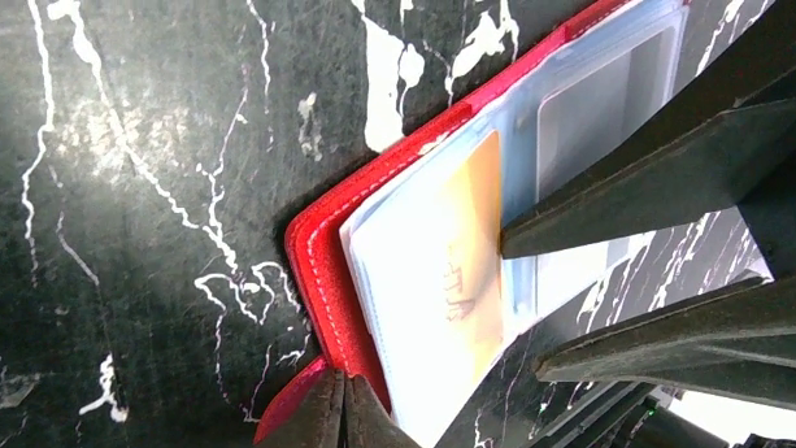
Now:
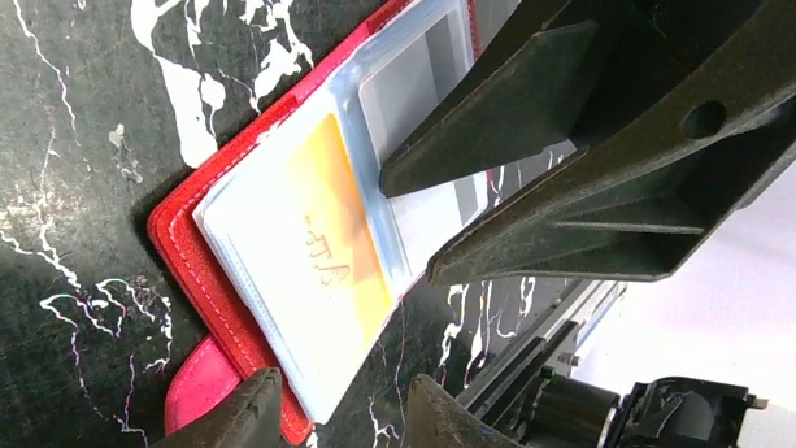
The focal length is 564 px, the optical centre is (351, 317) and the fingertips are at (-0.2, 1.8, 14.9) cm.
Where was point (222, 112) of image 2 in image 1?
[415, 90]
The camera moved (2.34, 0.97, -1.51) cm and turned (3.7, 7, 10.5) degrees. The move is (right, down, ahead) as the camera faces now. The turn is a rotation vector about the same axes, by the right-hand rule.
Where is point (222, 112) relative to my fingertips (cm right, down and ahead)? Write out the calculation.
Match in image 1: (415, 90)
Lens distortion: small
Without the rotation = (415, 90) rotated by (-3.7, -7, -10.5) degrees = (307, 130)
Parallax in x = 307 − 222 = 85 px
Pixels from centre = 307 − 351 = -44 px
Depth = (focal length × move right − pixels from centre × move ahead) ÷ parallax = (564 × 2.34 − (-44) × (-1.51)) ÷ 85 = (1319.76 − 66.44) ÷ 85 = 1253.32 ÷ 85 = 14.7 cm
Right of the camera = (x − centre x) × depth ÷ focal length = (222 − 351) × 14.7 ÷ 564 = -3.4 cm
Down from the camera = (y − centre y) × depth ÷ focal length = (112 − 317) × 14.7 ÷ 564 = -5.3 cm
Offset = (right, down, depth) − fingertips = (-3.4, -5.3, 14.7) − (-0.2, 1.8, 14.9) = (-3.2, -7.1, -0.2) cm
Would closing now pinch that exact spot? no
